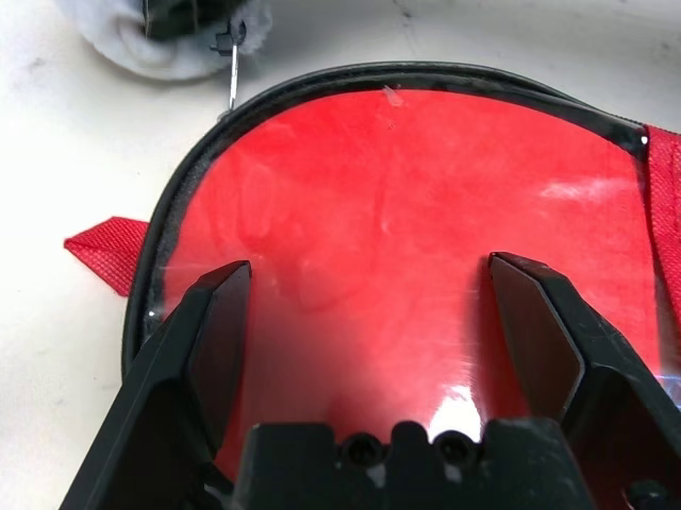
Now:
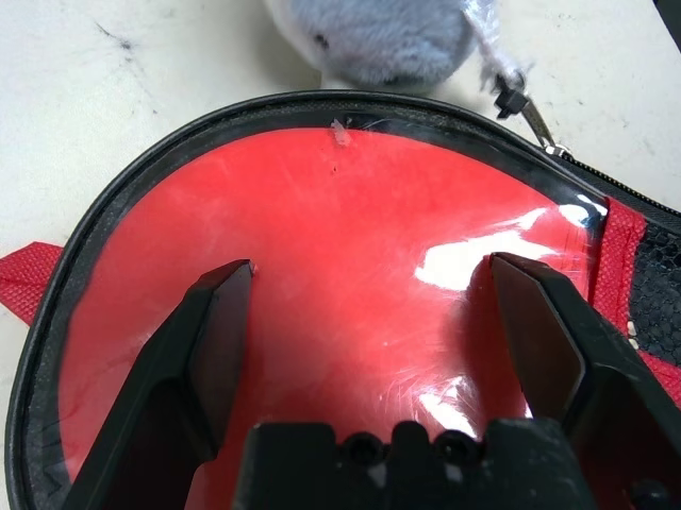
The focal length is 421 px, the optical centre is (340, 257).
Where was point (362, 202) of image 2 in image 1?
[597, 234]
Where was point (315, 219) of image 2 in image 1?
[550, 235]
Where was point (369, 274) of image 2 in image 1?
[593, 301]
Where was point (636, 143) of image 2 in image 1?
out of view
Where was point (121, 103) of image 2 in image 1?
hidden
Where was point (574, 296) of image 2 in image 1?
on the gripper
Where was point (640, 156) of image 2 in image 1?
out of view
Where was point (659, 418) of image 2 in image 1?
on the gripper
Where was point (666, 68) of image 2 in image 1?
out of view
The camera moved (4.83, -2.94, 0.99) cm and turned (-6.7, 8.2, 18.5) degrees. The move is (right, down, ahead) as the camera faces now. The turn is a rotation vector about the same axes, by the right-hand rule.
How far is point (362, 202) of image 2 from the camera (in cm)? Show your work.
Match in image 1: (597, 234)
Lens distortion: small
Without the rotation = (597, 234) rotated by (6.7, -8.2, -18.5) degrees = (499, 120)
Parallax in x = 499 - 362 = 137 px
Pixels from centre = 499 - 340 = 159 px
Depth = (focal length · move right - pixels from centre · move ahead) / parallax = (421 · 4.83 - 159 · 0.99) / 137 = (2033.43 - 157.41) / 137 = 1876.02 / 137 = 13.7 cm
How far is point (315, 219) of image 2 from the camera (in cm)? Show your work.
Match in image 1: (550, 235)
Lens distortion: small
Without the rotation = (550, 235) rotated by (6.7, -8.2, -18.5) degrees = (459, 134)
Parallax in x = 459 - 315 = 144 px
Pixels from centre = 459 - 340 = 119 px
Depth = (focal length · move right - pixels from centre · move ahead) / parallax = (421 · 4.83 - 119 · 0.99) / 144 = (2033.43 - 117.81) / 144 = 1915.62 / 144 = 13.3 cm
